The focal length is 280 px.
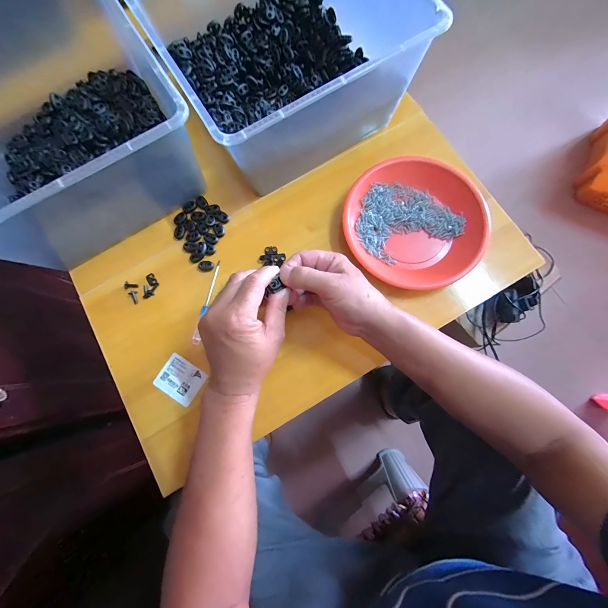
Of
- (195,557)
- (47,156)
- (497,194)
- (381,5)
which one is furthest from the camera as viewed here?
(497,194)

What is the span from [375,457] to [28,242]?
0.886m

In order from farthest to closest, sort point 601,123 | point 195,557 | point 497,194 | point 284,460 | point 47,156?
point 497,194 → point 601,123 → point 284,460 → point 47,156 → point 195,557

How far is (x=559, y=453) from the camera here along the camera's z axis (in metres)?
0.272

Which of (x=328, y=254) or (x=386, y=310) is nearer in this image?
(x=386, y=310)

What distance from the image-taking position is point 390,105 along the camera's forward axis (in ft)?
1.349

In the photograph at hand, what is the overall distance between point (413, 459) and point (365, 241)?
68.7cm

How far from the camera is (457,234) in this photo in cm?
39.7

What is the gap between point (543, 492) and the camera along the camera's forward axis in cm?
28.7

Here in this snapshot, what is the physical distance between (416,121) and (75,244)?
0.550 m

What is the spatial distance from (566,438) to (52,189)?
561mm

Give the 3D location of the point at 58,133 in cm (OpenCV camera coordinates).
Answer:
(-37.1, -25.7, 42.2)

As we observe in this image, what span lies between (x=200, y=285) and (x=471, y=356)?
0.358 m

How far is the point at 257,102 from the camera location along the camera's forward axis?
0.447 m

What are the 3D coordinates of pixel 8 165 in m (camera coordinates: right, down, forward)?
(-0.460, -0.216, 0.435)

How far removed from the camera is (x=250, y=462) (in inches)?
11.77

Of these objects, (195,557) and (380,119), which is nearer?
(195,557)

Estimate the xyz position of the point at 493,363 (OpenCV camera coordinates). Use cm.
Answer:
(20.7, 6.5, 30.4)

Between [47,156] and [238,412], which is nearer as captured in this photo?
[238,412]

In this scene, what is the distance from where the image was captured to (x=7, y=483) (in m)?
0.392

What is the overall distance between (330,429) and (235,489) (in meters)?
0.591

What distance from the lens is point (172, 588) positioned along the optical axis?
0.253m

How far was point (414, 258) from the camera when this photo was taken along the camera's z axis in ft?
1.313
